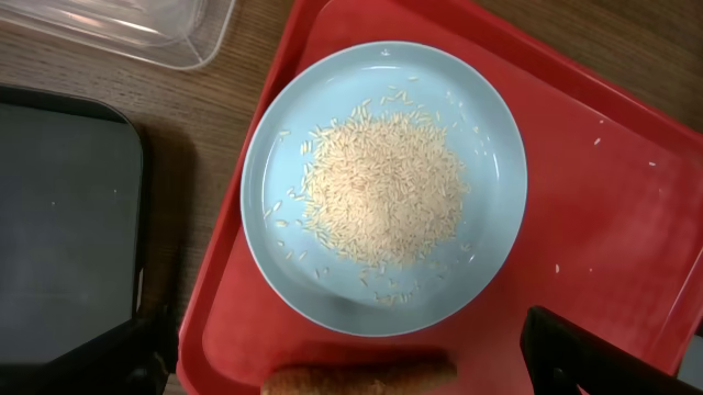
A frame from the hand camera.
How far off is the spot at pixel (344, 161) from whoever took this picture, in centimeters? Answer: about 22.3 cm
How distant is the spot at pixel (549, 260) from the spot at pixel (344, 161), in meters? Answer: about 0.184 m
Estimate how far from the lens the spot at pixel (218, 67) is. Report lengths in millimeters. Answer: about 205 mm
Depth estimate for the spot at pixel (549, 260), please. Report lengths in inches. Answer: about 11.0 in
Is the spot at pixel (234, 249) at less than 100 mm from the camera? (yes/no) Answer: no
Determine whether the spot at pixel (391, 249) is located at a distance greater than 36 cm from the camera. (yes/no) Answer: no
